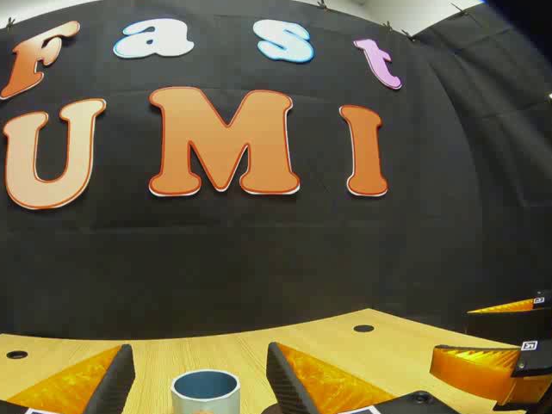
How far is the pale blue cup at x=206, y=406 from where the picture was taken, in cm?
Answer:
21.3 centimeters
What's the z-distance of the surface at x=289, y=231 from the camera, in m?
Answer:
0.772 meters
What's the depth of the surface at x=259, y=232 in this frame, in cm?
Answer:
74.1 centimeters
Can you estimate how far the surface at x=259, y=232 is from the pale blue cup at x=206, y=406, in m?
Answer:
0.552 meters
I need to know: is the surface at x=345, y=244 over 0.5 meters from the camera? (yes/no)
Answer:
Yes
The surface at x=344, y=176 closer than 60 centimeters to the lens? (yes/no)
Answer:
No
